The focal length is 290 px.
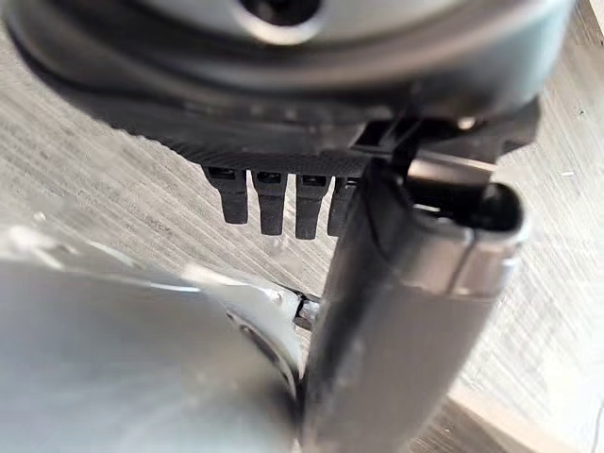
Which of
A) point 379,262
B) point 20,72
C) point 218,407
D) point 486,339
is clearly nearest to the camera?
point 379,262

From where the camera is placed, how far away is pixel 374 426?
6.6 cm

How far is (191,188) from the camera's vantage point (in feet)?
2.063

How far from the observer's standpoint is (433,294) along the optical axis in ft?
0.161

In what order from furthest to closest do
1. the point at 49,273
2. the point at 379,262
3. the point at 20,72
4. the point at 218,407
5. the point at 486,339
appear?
the point at 486,339 → the point at 20,72 → the point at 49,273 → the point at 218,407 → the point at 379,262

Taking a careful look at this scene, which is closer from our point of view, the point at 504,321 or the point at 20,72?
the point at 20,72

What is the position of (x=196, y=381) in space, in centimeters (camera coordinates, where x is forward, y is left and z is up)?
(7.7, 3.2, -3.9)

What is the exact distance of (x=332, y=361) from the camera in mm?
65

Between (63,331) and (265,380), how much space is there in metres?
0.055

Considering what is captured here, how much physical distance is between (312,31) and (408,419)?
3.05 inches

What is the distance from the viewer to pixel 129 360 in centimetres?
7.4

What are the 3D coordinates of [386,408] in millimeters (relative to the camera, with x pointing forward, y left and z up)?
(62, -15, -37)

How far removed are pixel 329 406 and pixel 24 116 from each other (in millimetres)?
727

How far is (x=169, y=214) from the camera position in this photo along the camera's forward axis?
2.008 feet

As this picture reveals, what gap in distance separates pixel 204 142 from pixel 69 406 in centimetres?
6.3

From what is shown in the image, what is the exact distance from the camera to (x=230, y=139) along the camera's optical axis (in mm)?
61

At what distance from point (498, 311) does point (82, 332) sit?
1285mm

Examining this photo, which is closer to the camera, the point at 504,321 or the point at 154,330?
the point at 154,330

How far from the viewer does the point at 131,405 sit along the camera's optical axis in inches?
2.62

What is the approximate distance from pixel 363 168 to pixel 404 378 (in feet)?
0.153

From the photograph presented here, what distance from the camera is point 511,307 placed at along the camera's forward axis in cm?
112.5

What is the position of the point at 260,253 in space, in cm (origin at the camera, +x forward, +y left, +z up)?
(69.5, 13.3, -3.8)

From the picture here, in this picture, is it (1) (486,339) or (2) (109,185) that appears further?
(1) (486,339)
